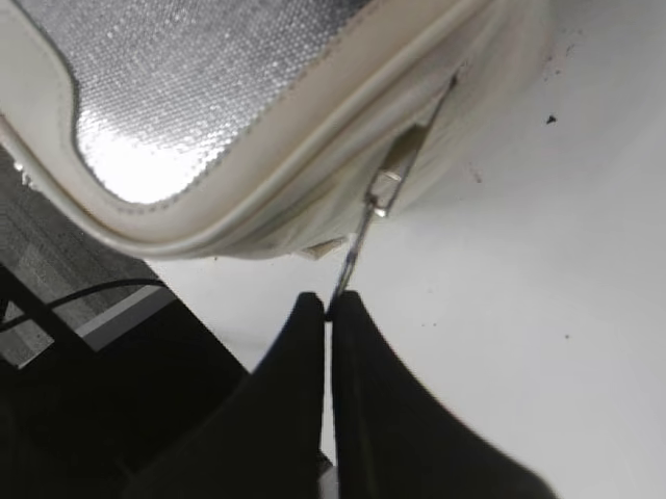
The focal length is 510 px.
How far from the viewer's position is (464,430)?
0.227 ft

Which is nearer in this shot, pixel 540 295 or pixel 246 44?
pixel 246 44

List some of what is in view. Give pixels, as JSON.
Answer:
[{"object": "silver slider", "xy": [386, 190]}]

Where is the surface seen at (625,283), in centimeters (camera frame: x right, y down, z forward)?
(11.4, 2.1, 20.2)

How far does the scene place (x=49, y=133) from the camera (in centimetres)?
13.6

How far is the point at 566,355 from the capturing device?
213 mm

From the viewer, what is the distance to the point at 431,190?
230 millimetres

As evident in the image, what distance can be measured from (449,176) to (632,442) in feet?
0.429

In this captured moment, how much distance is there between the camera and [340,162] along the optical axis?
0.108 metres

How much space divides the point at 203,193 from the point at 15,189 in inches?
57.24

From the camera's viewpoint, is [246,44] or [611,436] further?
[611,436]

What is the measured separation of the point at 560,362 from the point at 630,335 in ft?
0.094

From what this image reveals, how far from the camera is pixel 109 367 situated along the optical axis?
1.687 feet

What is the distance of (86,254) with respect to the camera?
1239 mm

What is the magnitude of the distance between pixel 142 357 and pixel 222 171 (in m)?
0.468

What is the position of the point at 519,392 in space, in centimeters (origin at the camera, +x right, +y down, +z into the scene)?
(8.0, 7.0, 22.3)

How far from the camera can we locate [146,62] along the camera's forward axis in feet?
0.401
